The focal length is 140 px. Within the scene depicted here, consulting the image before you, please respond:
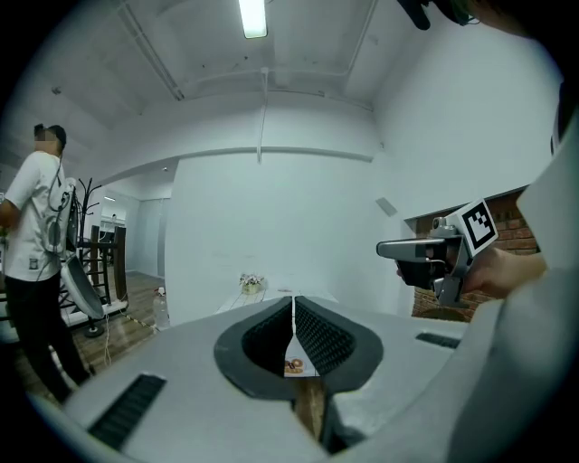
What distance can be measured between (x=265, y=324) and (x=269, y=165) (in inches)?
57.62

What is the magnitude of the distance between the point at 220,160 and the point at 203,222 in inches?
27.94

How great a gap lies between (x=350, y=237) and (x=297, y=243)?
1.703 feet

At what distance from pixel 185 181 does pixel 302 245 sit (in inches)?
59.50

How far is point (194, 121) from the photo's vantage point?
1345 mm

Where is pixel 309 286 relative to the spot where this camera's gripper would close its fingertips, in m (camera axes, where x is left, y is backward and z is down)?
(-0.168, -1.090, 0.461)

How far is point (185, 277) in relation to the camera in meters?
1.198

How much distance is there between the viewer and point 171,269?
120.5 cm

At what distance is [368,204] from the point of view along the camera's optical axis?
1286 mm

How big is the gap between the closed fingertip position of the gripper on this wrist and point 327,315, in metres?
0.037

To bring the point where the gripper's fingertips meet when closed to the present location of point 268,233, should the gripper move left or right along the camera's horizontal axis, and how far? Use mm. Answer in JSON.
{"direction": "left", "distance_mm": 217}

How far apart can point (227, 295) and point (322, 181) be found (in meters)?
1.467

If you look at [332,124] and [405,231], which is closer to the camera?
[405,231]

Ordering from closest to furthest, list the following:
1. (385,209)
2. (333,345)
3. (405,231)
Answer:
1. (333,345)
2. (405,231)
3. (385,209)

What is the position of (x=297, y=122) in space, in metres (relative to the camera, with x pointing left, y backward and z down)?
(-0.074, -1.323, -1.238)

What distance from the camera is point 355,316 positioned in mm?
70

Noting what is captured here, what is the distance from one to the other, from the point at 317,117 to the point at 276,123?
49.2 centimetres

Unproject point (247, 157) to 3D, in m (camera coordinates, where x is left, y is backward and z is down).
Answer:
(0.466, -1.333, -0.785)

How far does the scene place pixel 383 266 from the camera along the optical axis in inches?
47.54

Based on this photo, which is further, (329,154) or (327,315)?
(329,154)

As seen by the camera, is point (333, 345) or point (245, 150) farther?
point (245, 150)

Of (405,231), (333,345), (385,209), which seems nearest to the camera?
(333,345)

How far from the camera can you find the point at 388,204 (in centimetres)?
115.7

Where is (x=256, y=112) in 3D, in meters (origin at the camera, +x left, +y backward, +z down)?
(0.423, -1.351, -1.461)

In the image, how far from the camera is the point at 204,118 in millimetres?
1350

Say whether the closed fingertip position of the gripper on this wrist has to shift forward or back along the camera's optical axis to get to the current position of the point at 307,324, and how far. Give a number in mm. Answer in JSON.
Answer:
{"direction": "back", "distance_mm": 22}

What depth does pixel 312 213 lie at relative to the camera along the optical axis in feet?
4.191
